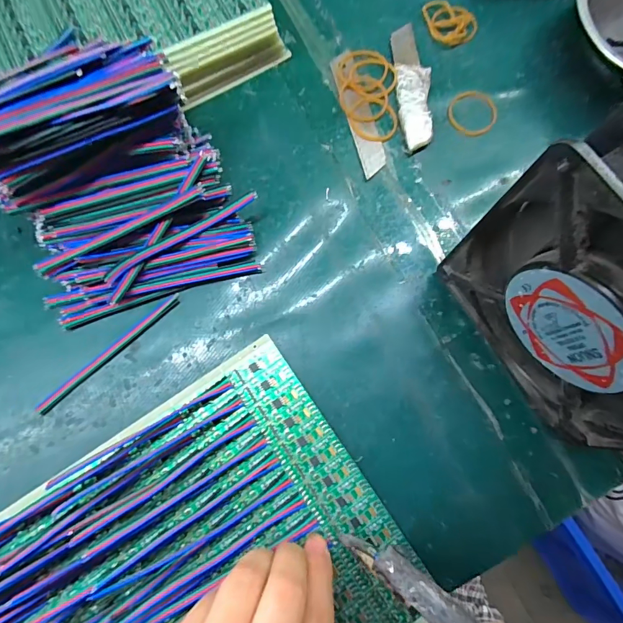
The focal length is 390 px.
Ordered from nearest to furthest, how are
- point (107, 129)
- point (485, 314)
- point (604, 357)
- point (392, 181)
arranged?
point (604, 357)
point (107, 129)
point (485, 314)
point (392, 181)

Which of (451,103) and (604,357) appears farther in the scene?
(451,103)

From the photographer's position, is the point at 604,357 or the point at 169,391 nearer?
the point at 604,357

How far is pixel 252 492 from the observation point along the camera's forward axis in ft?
0.679

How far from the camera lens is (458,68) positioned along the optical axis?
0.272 meters

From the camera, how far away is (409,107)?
258 mm

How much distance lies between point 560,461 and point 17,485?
0.958 feet

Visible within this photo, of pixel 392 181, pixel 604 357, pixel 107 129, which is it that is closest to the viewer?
pixel 604 357

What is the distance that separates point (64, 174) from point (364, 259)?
0.552 ft

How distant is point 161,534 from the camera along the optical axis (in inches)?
7.94

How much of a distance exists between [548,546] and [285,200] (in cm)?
88.6

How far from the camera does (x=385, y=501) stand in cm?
20.8

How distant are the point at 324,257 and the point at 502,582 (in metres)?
0.982

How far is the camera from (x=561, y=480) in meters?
0.210

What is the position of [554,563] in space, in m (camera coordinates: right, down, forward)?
(0.487, 0.506, 0.789)

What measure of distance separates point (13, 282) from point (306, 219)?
0.182 metres

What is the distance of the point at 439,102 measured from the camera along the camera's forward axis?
265 millimetres

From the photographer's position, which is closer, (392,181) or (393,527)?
(393,527)

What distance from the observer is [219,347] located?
0.745 feet

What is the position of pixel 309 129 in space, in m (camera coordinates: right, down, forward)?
(-0.001, -0.120, 0.260)

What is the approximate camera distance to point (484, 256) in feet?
0.691

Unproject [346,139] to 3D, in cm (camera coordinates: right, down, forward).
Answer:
(2.3, -11.3, 25.9)

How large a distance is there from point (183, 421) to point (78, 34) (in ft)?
0.806
